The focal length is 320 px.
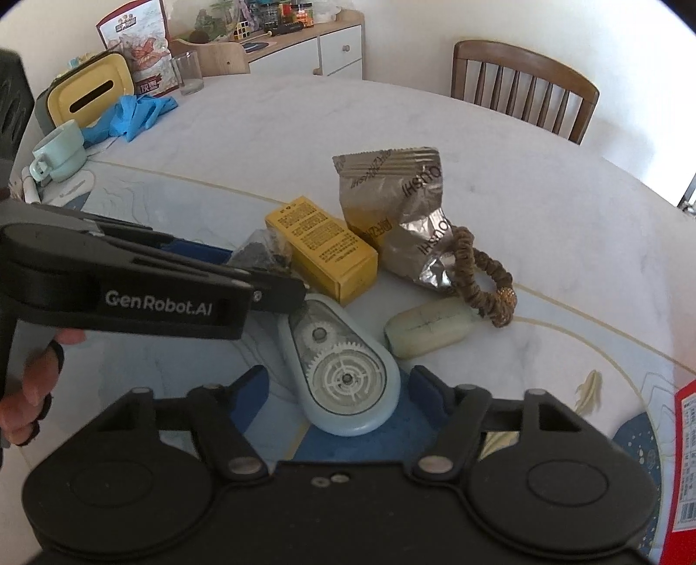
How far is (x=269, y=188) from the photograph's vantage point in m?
0.26

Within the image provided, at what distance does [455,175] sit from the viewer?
267mm

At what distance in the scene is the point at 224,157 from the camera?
0.998 ft

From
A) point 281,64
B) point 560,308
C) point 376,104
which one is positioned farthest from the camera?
point 281,64

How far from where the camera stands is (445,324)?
0.544ft

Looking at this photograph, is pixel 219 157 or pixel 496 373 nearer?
pixel 496 373

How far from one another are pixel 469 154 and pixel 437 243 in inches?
7.43

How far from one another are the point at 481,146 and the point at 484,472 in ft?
1.11

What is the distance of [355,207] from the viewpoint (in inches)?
7.01

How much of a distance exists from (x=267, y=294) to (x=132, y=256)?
0.07 meters

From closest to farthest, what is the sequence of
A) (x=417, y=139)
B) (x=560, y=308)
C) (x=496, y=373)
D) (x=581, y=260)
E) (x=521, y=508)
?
(x=521, y=508), (x=496, y=373), (x=560, y=308), (x=581, y=260), (x=417, y=139)

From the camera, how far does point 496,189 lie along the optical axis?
0.26 m

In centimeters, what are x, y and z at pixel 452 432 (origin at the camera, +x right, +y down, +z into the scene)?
(2.6, 3.2, 6.9)

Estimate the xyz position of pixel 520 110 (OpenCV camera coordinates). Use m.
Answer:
(0.559, -0.584, 0.775)

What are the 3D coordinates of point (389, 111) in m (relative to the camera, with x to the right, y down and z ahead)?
(0.058, -0.225, 0.346)

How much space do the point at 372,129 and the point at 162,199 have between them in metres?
0.23

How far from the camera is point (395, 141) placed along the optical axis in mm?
303

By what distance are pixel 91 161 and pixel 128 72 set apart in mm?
220

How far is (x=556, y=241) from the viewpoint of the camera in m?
0.22

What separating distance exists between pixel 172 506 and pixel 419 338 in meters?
0.14

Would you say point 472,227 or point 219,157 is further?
point 219,157

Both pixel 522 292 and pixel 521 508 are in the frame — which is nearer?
pixel 521 508

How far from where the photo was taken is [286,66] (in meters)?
0.61
